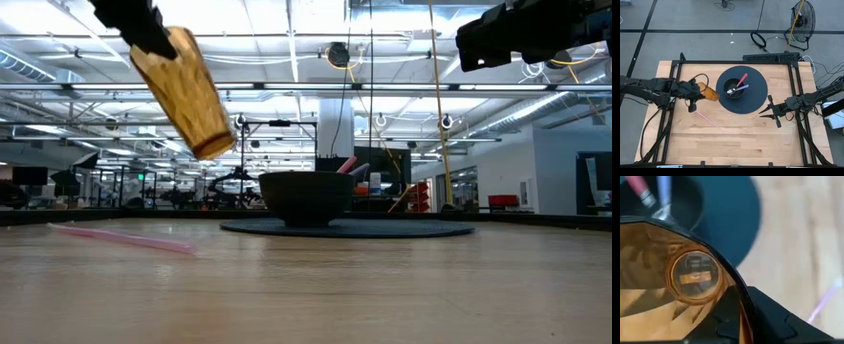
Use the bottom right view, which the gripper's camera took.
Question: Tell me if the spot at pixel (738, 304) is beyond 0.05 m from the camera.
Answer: Yes.

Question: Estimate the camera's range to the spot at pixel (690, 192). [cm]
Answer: The depth is 33.0 cm.

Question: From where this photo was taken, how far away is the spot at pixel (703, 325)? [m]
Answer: 0.067 m or so.

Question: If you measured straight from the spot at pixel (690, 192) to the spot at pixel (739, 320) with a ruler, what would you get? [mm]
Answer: About 295 mm apart.

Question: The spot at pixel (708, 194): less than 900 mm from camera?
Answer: Yes.

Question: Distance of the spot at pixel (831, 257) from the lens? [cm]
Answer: About 35.2 cm.

